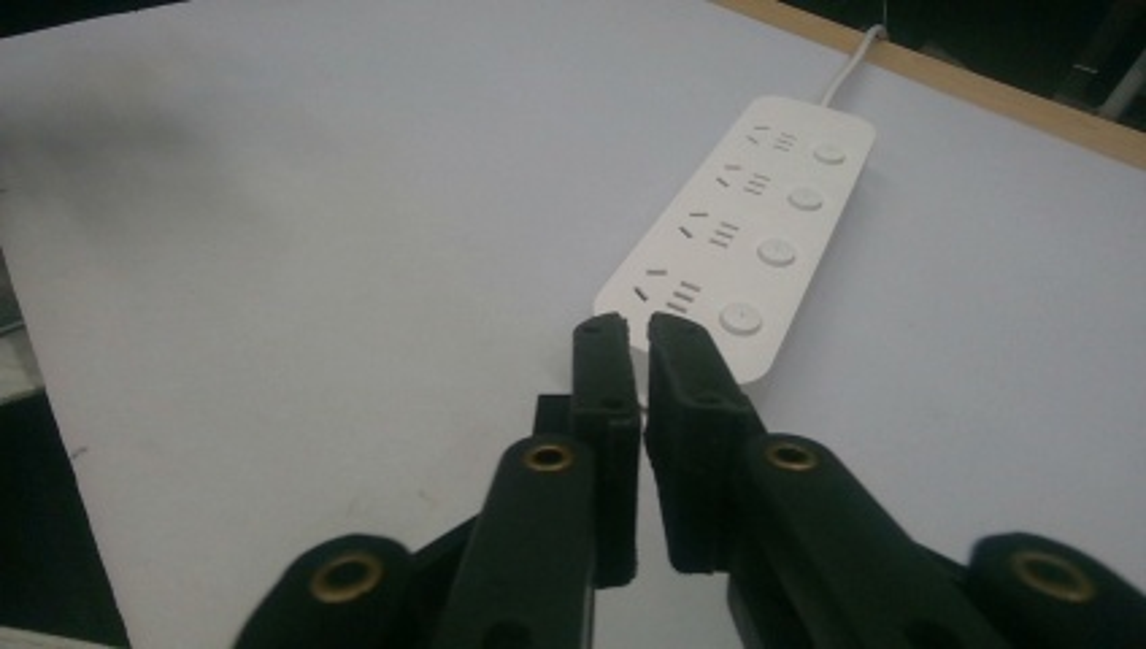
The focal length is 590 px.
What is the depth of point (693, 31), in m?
0.46
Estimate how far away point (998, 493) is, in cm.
20.0
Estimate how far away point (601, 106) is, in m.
0.37
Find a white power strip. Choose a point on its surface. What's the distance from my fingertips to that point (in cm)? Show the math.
Where the fingertips would meet: at (618, 358), depth ~ 11.2 cm
White power strip: at (717, 269), depth ~ 22.6 cm
Ahead = object depth - fingertip depth = 22.6 - 11.2 = 11.4 cm
Right of the fingertips ~ 4.7 cm
Down from the fingertips ~ -2.8 cm
Total distance = sqrt(ahead**2 + right**2 + down**2) = sqrt(11.4**2 + 4.7**2 + (-2.8)**2) = 12.6 cm
